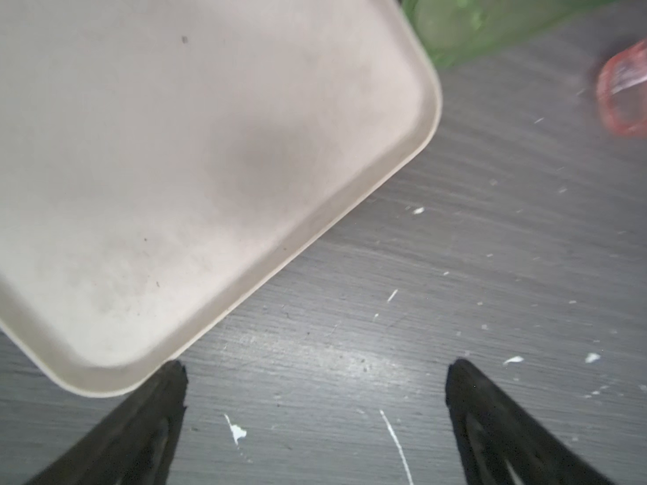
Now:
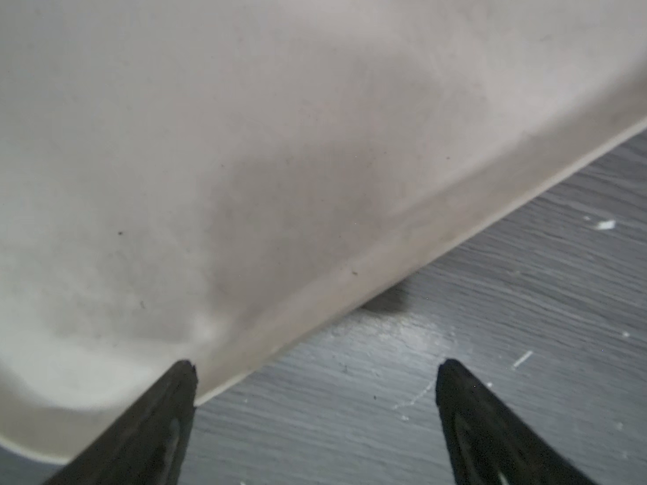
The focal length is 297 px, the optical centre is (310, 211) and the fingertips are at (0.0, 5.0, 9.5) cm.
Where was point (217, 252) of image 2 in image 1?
[204, 245]
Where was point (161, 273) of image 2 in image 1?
[169, 262]
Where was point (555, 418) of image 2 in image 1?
[420, 333]
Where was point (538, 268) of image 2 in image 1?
[389, 238]
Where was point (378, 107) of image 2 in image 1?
[288, 158]
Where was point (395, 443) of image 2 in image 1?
[326, 365]
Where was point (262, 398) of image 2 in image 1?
[234, 343]
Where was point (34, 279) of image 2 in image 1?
[87, 275]
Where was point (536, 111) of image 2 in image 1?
[367, 155]
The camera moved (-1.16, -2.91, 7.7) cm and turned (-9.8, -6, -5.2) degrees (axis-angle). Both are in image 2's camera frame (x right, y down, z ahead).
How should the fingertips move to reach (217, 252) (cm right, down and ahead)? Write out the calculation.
In image 1: (204, 245)
Lens distortion: small
With the camera's turn undone = (204, 245) rotated by (9.8, 6, 5.2) degrees = (238, 186)
Disparity in y = 186 - 252 = -66 px
Pixels from centre = 186 - 211 = -25 px
Depth = (focal length * move down - pixels from centre * move ahead) / disparity = (297 * (-2.91) - (-25) * 7.7) / (-66) = (-864.27 - (-192.5)) / (-66) = -671.77 / (-66) = 10.2 cm
Right of the camera = (x - centre x) * depth / focal length = (217 - 310) * 10.2 / 297 = -3.2 cm
Down from the camera = (y - centre y) * depth / focal length = (252 - 211) * 10.2 / 297 = 1.4 cm
Offset = (right, down, depth) - fingertips = (-3.2, 1.4, 10.2) - (0.0, 5.0, 9.5) = (-3.2, -3.6, 0.7) cm
Between the fingers? no
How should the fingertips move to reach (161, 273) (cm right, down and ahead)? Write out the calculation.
In image 1: (169, 262)
Lens distortion: small
With the camera's turn undone = (169, 262) rotated by (9.8, 6, 5.2) degrees = (205, 199)
Disparity in y = 199 - 273 = -74 px
Pixels from centre = 199 - 211 = -12 px
Depth = (focal length * move down - pixels from centre * move ahead) / disparity = (297 * (-2.91) - (-12) * 7.7) / (-74) = (-864.27 - (-92.4)) / (-74) = -771.87 / (-74) = 10.4 cm
Right of the camera = (x - centre x) * depth / focal length = (161 - 310) * 10.4 / 297 = -5.2 cm
Down from the camera = (y - centre y) * depth / focal length = (273 - 211) * 10.4 / 297 = 2.2 cm
Offset = (right, down, depth) - fingertips = (-5.2, 2.2, 10.4) - (0.0, 5.0, 9.5) = (-5.2, -2.8, 0.9) cm
Between the fingers? no
